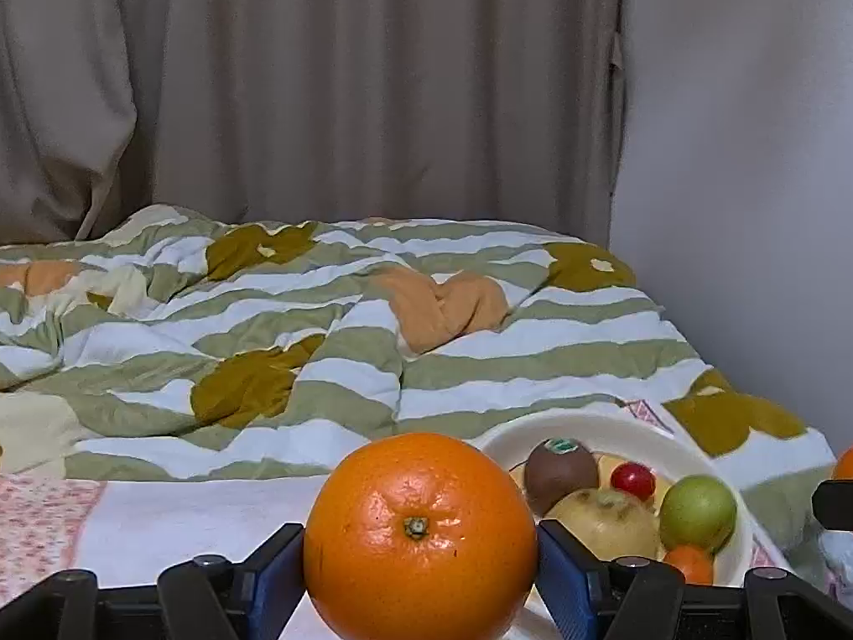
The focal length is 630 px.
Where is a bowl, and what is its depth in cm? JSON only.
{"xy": [620, 435], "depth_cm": 46.2}
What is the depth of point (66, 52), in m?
0.978
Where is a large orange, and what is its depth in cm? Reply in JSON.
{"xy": [419, 533], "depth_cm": 12.7}
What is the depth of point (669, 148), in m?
1.156
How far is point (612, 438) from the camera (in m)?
0.463
